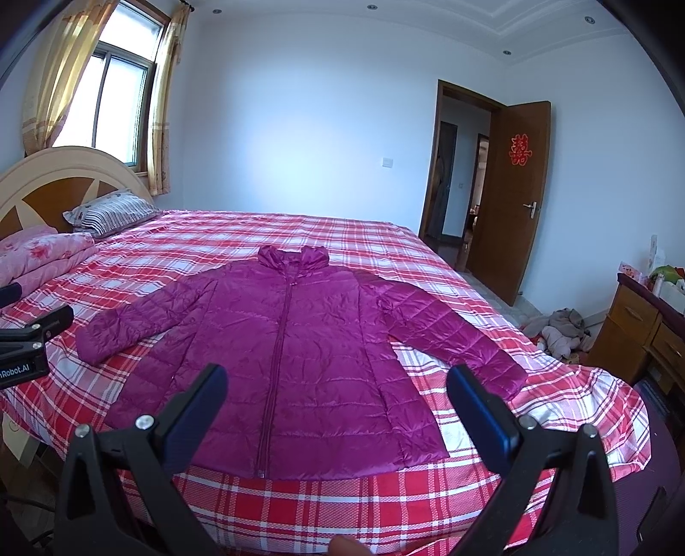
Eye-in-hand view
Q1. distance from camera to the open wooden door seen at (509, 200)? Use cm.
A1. 200.2 cm

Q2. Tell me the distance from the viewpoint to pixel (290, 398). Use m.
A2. 0.311 m

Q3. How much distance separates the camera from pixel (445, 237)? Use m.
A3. 3.807 m

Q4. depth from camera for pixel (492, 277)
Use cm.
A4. 232.1 cm

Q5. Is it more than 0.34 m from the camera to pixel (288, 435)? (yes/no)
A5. no

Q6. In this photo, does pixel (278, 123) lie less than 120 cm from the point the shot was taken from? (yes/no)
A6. no

